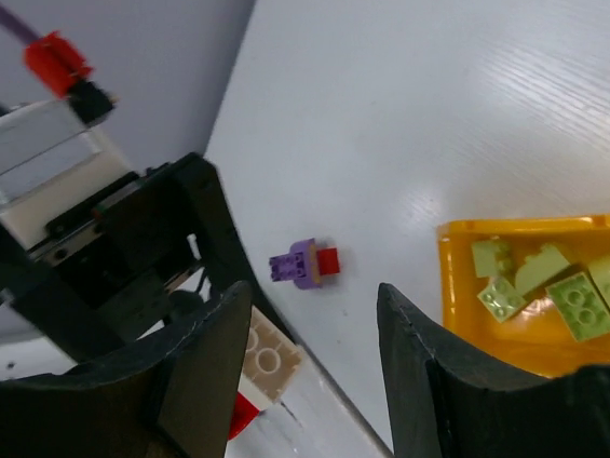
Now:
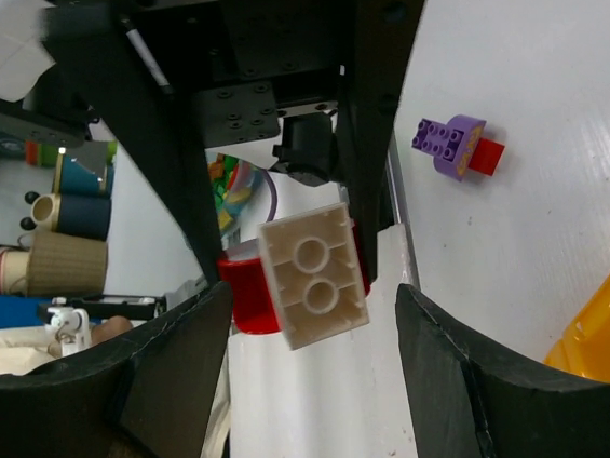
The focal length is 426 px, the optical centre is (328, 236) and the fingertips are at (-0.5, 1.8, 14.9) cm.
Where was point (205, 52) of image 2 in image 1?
[101, 275]
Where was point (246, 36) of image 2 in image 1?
[130, 244]
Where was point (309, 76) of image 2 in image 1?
[174, 252]
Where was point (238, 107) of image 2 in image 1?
[138, 299]
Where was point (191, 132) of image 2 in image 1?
[111, 335]
